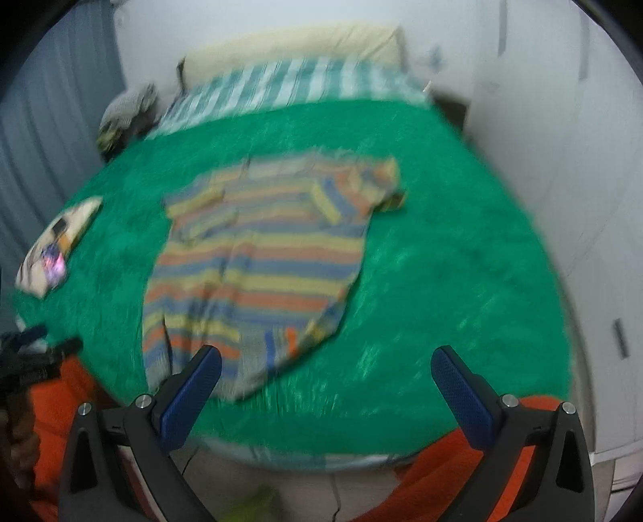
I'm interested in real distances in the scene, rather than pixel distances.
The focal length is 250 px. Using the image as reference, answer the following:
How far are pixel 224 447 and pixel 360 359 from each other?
8.84 inches

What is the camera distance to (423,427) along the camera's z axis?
0.217 m

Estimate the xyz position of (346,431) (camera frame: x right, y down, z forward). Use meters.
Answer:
(0.023, 0.163, 0.225)

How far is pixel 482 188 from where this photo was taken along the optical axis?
1.401 ft

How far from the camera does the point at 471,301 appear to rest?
0.284 m

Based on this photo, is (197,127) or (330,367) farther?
(197,127)

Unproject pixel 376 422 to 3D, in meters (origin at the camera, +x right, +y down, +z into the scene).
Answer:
(0.055, 0.153, 0.225)

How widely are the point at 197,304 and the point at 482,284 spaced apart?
1.256 ft

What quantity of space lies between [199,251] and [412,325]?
34.2 centimetres

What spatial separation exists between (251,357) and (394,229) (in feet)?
0.903

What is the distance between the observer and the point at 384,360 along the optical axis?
25.6 cm

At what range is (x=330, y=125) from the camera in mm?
685

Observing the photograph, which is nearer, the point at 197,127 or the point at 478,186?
the point at 478,186

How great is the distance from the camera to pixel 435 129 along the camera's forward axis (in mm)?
644

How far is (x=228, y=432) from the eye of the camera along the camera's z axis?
0.231 m

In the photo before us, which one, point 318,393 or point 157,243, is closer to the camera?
point 318,393

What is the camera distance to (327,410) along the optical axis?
0.233 metres
